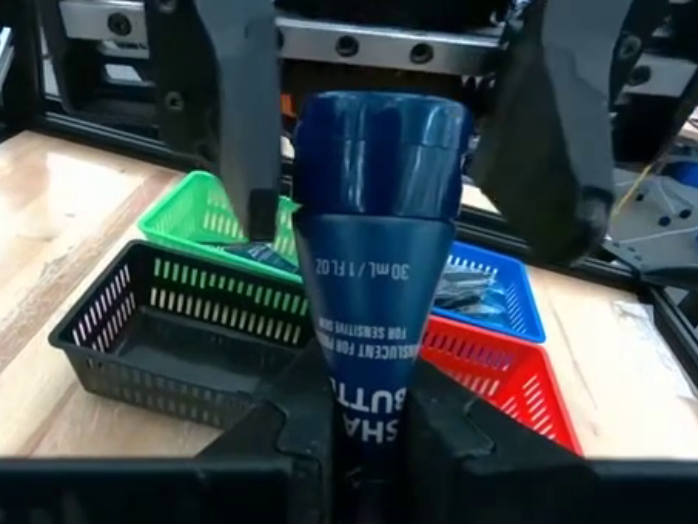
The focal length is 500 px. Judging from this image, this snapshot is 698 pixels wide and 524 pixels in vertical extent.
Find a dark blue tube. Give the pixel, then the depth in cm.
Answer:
[369,255], 7.2 cm

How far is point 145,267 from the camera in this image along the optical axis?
342 mm

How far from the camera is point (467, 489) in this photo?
5.6 centimetres

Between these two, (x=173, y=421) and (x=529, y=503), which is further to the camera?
(x=173, y=421)

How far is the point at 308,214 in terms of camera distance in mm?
76

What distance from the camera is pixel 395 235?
7.1cm

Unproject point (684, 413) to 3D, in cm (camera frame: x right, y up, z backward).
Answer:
(27.6, -12.6, -43.5)

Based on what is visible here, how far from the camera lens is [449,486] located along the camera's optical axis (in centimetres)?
6.2

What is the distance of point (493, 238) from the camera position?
1.876 feet

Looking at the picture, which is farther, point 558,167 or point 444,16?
point 444,16

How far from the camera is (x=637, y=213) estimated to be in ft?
10.303

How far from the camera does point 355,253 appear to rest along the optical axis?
0.236 ft

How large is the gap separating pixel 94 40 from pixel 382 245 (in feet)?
0.389

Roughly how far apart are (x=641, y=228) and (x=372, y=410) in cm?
333.1

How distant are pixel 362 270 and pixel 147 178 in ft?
1.652

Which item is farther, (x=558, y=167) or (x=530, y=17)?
(x=530, y=17)

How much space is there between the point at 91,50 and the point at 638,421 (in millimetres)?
447

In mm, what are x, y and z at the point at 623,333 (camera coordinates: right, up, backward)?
(266, -70, -510)
